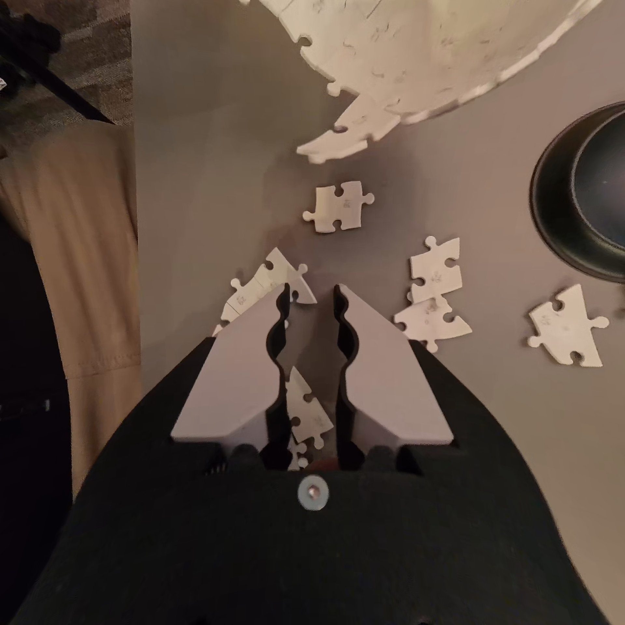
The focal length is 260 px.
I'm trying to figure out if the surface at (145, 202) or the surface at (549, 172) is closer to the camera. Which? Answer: the surface at (549, 172)
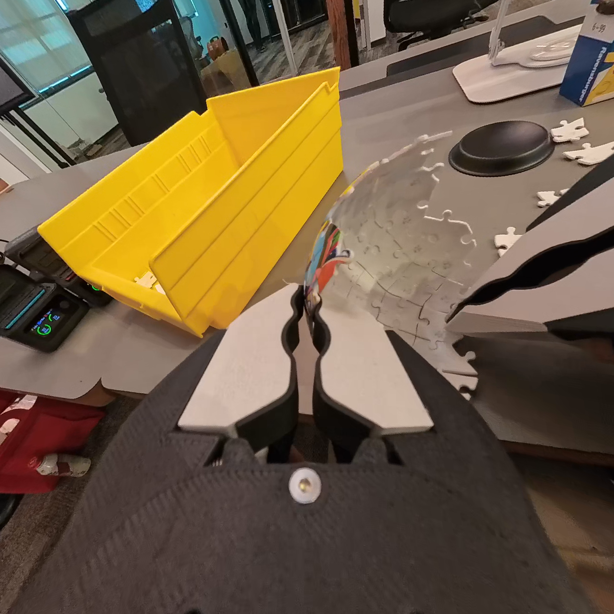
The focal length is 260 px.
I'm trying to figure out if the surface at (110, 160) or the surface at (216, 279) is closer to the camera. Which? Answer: the surface at (216, 279)
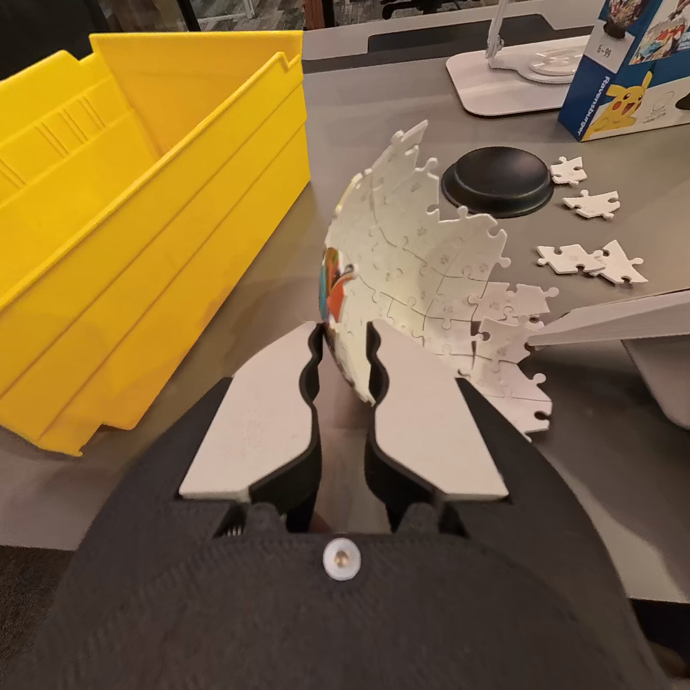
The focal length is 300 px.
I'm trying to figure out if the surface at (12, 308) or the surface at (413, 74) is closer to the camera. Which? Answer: the surface at (12, 308)
